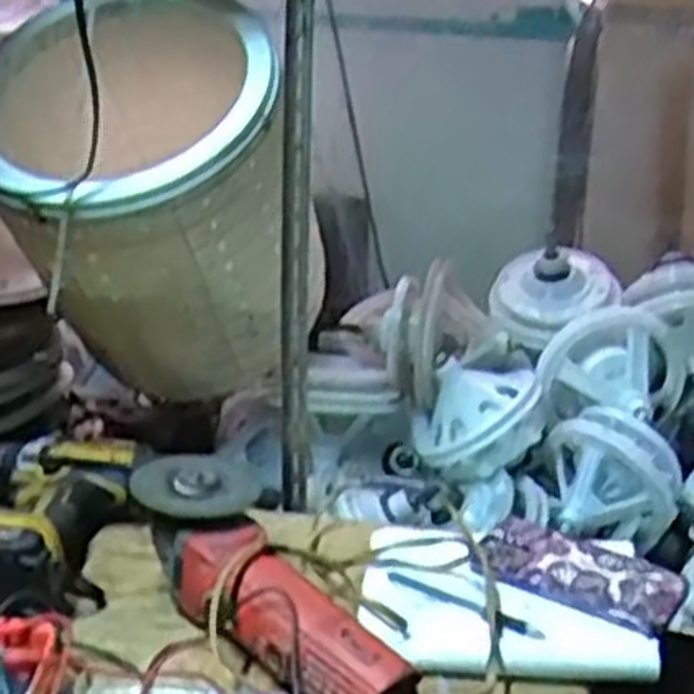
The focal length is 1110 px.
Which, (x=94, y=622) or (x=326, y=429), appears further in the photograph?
(x=326, y=429)

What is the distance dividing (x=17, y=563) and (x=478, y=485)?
48.7 centimetres

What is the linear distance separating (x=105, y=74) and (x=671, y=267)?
2.074ft

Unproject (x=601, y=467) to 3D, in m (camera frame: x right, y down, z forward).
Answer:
(0.257, 0.121, 1.120)

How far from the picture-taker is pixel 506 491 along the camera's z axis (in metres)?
1.063

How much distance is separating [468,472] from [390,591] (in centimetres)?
31.1

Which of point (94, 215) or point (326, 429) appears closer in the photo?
point (94, 215)

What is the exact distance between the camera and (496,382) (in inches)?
45.17

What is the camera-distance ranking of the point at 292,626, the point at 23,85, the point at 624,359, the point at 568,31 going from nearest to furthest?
the point at 292,626 < the point at 23,85 < the point at 624,359 < the point at 568,31

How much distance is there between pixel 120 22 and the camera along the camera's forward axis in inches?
41.93

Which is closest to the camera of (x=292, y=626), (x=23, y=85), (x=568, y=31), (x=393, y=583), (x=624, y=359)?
(x=292, y=626)

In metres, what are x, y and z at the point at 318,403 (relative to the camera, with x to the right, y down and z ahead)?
(-0.030, 0.059, 1.165)

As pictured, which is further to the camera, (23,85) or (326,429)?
(326,429)

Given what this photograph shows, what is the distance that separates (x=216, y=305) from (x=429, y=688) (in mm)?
427

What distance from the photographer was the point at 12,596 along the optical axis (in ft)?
2.514

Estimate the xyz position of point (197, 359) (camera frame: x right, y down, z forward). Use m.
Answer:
(-0.150, 0.012, 1.122)

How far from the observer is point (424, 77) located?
129.1cm

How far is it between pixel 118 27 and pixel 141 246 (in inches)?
10.18

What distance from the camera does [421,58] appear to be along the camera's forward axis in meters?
1.267

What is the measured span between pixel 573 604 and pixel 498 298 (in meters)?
0.469

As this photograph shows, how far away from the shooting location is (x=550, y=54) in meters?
1.296

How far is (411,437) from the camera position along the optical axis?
121.9cm

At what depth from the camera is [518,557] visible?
89.9 centimetres
